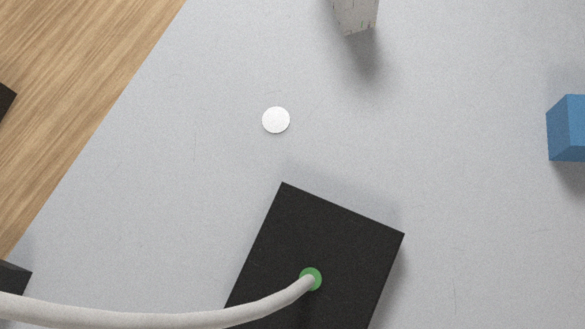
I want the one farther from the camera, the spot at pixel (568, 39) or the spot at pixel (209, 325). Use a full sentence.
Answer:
Of the spot at pixel (568, 39) and the spot at pixel (209, 325), the one with the larger depth is the spot at pixel (568, 39).
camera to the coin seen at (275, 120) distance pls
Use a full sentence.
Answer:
The distance from the camera to the coin seen at (275, 120) is 0.436 meters.
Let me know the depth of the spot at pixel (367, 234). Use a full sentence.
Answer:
Along the camera's viewing axis, the spot at pixel (367, 234) is 0.379 meters out.
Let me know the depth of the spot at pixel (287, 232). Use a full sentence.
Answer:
The spot at pixel (287, 232) sits 0.383 meters from the camera.
